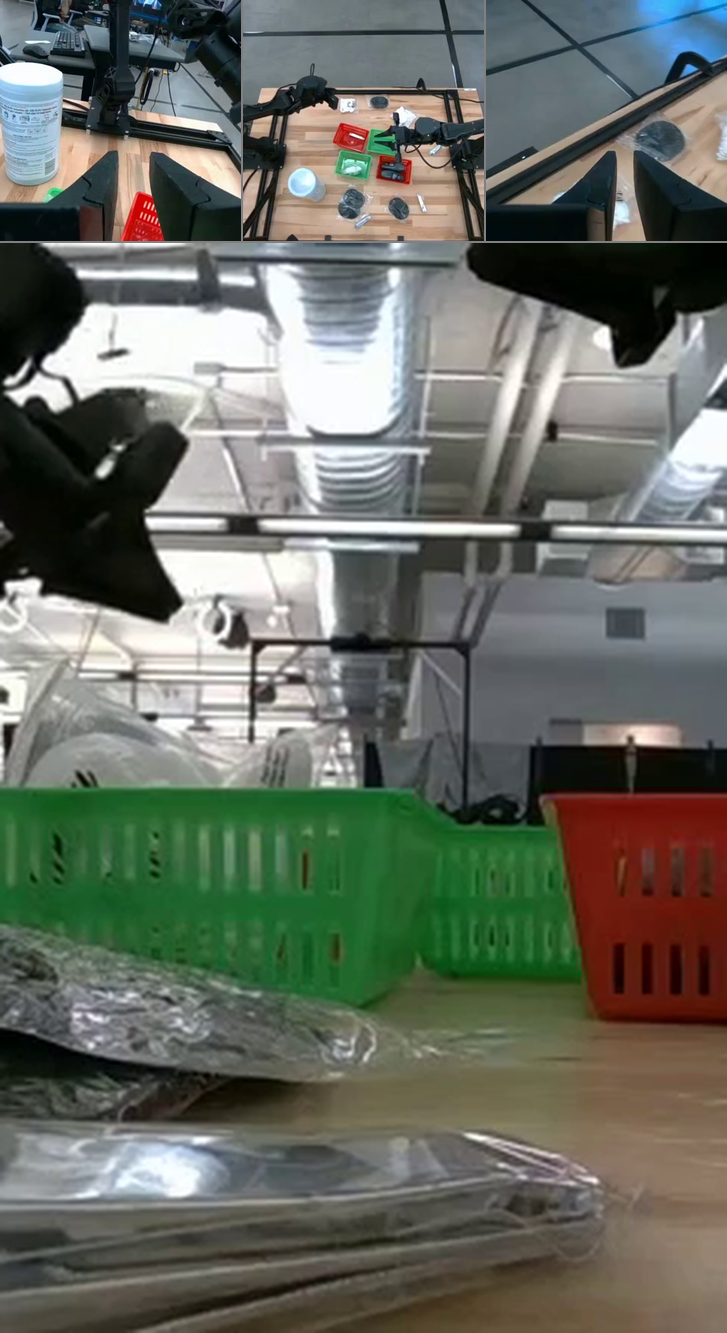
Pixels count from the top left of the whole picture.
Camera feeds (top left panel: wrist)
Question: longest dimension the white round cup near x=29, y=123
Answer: 0.230 meters.

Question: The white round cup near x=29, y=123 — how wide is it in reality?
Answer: 0.100 meters.

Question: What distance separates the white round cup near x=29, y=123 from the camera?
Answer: 0.355 meters.

